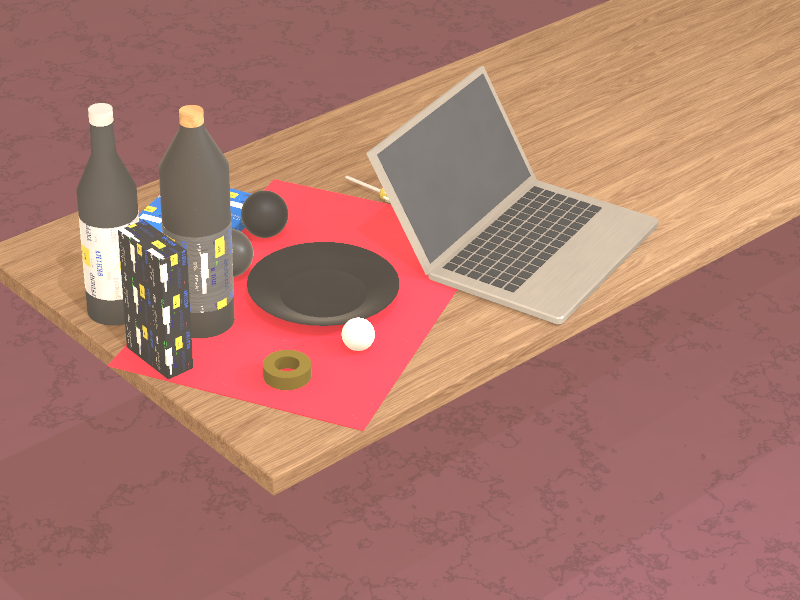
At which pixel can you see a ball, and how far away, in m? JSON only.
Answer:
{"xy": [264, 214], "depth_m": 2.627}

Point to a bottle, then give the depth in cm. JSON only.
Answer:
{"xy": [200, 220], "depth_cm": 236.5}

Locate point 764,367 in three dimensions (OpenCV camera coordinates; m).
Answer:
(0.697, 0.129, 3.626)

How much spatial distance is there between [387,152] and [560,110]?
1.743 ft

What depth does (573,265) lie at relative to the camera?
260.4 cm

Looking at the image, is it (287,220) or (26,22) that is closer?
(287,220)

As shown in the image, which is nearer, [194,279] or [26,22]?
[194,279]

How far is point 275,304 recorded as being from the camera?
251.5 centimetres

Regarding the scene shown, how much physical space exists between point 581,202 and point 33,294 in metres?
0.791

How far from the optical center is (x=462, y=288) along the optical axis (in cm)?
256.3

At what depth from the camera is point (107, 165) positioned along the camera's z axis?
2.375m

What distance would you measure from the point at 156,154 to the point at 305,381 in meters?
1.979

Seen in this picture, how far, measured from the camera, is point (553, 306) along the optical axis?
2519mm

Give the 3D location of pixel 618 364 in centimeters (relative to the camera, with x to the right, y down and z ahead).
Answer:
(41.8, 12.3, 362.5)

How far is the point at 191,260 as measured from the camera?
94.37 inches

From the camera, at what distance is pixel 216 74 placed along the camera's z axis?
4.594 meters

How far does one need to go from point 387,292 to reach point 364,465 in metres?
0.879

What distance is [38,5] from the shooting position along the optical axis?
16.069ft

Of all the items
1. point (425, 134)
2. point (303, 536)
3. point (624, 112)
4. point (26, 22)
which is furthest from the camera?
point (26, 22)
